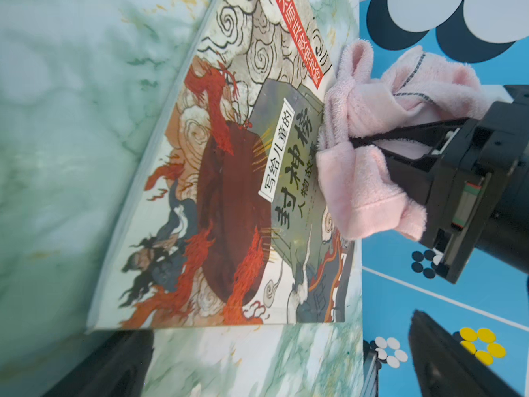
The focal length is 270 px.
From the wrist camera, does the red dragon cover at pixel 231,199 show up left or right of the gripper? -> left
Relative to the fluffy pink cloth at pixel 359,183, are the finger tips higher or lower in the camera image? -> lower
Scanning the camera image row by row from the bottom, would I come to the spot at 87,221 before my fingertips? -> no
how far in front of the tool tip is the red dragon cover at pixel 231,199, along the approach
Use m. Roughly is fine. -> 0.04
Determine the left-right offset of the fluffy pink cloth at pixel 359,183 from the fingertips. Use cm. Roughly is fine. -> right: 5
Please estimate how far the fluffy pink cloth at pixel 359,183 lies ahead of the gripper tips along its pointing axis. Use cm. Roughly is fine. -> 8
